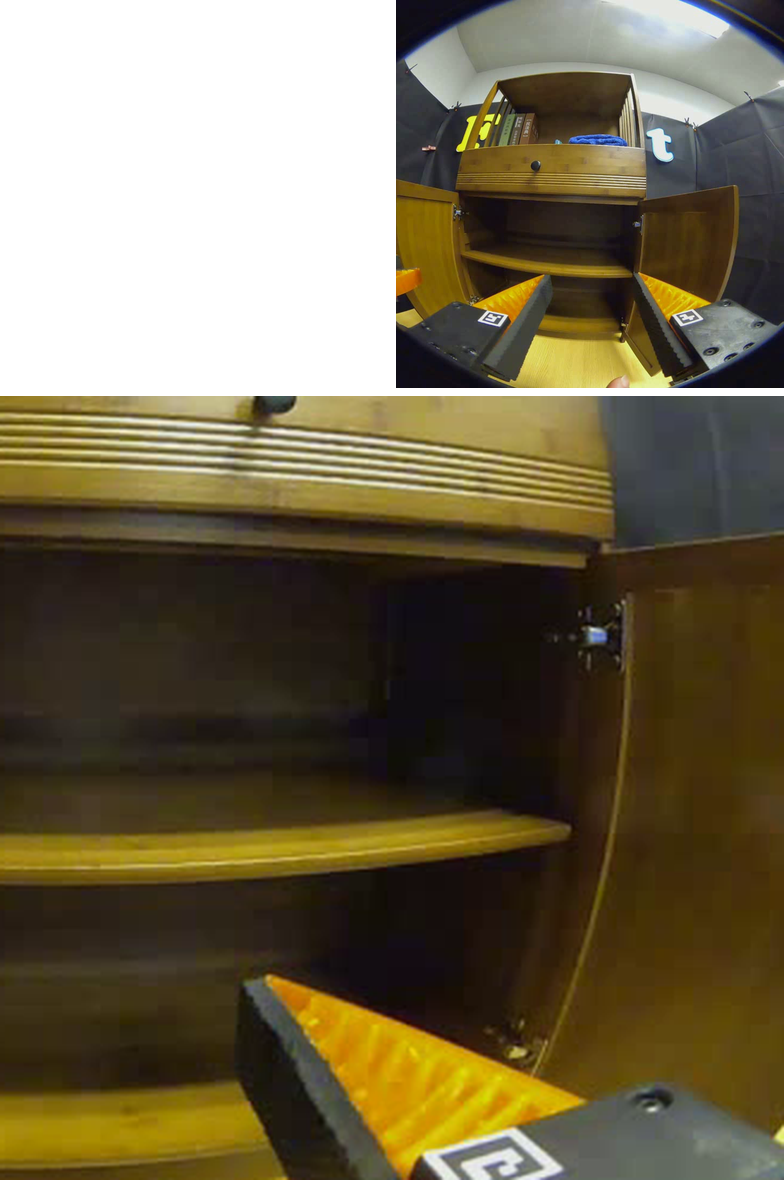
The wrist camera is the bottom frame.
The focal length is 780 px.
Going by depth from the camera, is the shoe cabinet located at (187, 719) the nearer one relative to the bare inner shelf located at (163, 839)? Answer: No.
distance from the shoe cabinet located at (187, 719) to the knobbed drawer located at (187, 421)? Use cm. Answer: approx 44.5 cm
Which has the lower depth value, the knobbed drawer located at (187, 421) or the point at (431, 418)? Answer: The knobbed drawer located at (187, 421), it seems.
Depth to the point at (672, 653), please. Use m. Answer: Somewhere near 0.498 m.
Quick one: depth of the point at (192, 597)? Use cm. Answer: It's 76.4 cm away.
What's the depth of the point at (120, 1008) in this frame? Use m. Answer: That's 0.759 m.
